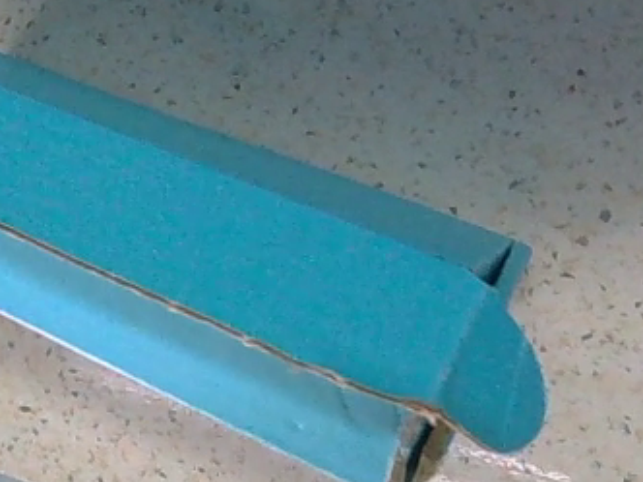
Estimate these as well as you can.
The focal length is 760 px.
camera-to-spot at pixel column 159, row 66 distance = 10.6 in.
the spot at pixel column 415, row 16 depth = 9.6 in.
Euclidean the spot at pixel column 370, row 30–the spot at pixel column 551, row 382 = 5.0 in.
